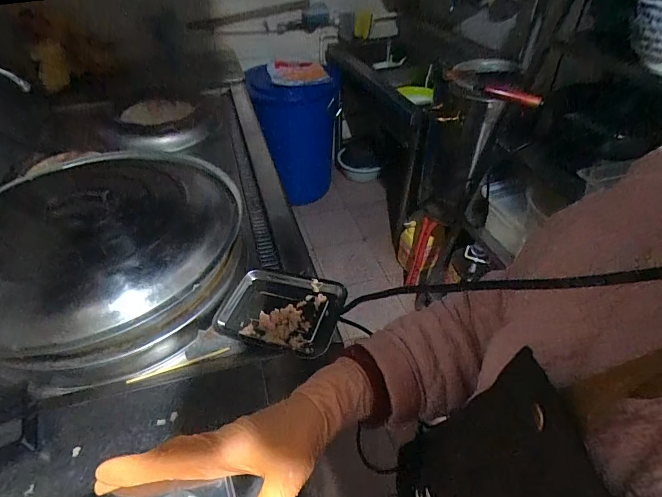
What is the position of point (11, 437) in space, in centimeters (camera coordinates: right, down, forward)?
(-51.4, 30.4, 58.6)

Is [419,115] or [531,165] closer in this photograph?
[531,165]

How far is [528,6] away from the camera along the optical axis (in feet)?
4.878

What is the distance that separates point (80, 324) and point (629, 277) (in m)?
0.715

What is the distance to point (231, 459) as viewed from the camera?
280 mm

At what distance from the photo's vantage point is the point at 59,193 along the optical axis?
2.458 ft

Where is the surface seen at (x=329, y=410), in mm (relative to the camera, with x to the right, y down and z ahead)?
(-2, 137, 322)

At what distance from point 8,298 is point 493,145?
1407 millimetres

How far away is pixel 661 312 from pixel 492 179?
4.377 feet

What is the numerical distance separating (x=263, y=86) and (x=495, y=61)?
134.7 cm

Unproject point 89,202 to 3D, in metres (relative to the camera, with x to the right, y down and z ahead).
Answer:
(-0.497, -0.094, 0.759)

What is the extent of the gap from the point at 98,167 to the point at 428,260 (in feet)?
5.299

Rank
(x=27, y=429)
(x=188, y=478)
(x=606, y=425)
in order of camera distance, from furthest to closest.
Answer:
1. (x=27, y=429)
2. (x=188, y=478)
3. (x=606, y=425)

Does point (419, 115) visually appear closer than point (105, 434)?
No

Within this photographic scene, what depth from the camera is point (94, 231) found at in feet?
2.357

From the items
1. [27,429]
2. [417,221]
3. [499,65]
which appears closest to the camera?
[27,429]

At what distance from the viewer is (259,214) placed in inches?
44.59

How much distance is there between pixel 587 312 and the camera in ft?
0.642

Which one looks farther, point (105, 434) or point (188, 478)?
point (105, 434)

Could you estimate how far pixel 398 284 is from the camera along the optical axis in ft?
7.540

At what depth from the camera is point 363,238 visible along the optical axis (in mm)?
2524

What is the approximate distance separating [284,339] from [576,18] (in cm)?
120.3

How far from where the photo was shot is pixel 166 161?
1044 mm
